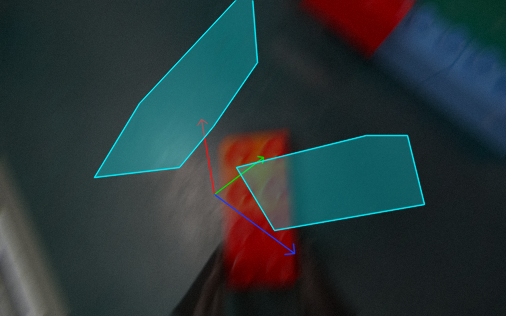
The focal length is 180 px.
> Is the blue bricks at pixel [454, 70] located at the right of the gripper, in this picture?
yes
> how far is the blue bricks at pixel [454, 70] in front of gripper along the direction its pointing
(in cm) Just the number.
3.1
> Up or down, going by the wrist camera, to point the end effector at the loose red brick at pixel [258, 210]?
up
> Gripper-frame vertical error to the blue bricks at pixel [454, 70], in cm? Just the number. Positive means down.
-8.4
